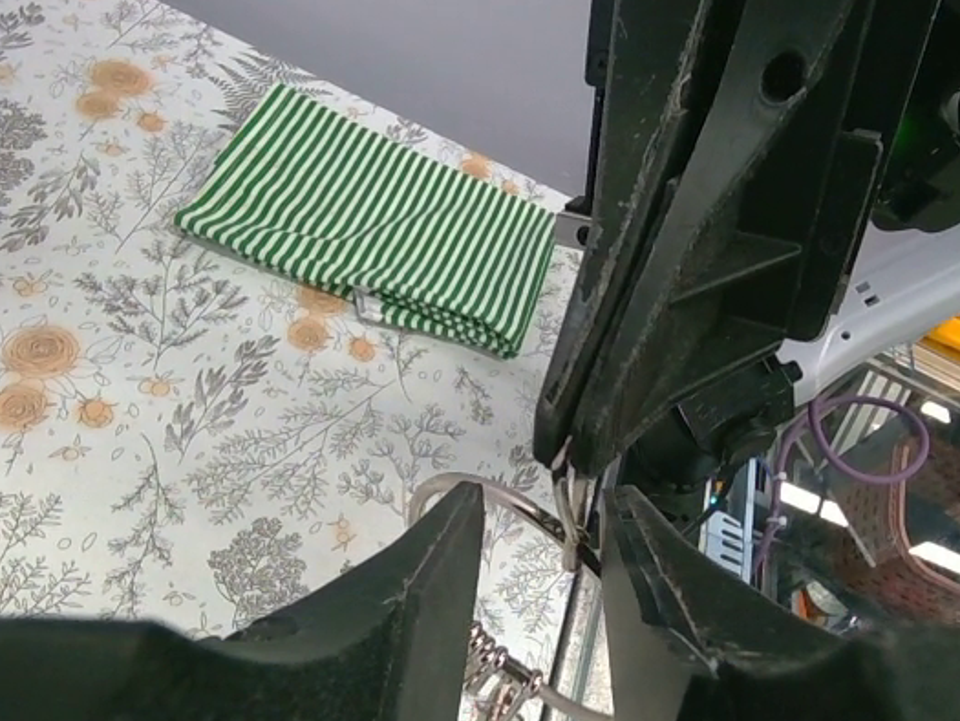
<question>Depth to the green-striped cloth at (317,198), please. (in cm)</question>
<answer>Roughly 56.6 cm.</answer>
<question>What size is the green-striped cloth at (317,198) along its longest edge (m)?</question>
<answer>Roughly 0.267 m.</answer>
